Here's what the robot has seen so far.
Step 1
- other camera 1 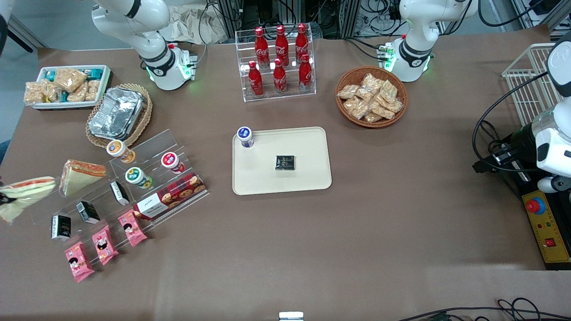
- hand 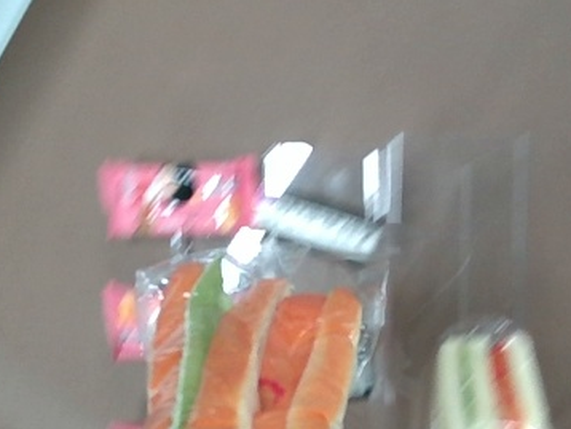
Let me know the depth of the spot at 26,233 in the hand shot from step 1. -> Approx. 54.0 centimeters.
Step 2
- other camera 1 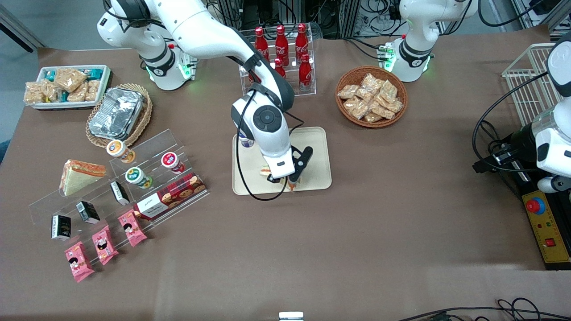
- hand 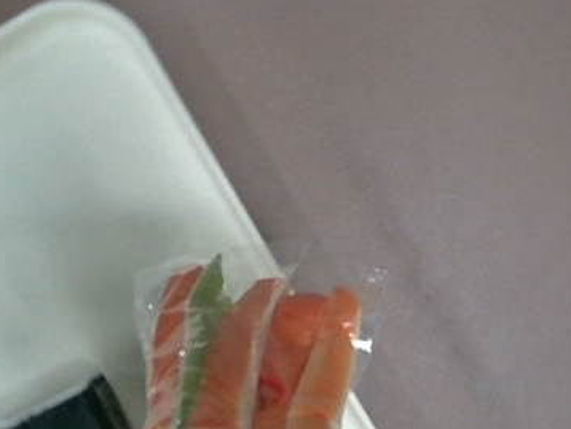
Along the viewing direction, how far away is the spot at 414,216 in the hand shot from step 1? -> Approx. 50.2 centimeters.
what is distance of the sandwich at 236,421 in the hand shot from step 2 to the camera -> Approx. 11.5 centimeters.
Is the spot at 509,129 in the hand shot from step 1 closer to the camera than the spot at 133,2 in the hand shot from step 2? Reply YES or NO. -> NO.
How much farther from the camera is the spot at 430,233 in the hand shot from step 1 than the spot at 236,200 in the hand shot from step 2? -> 24.1 centimeters.
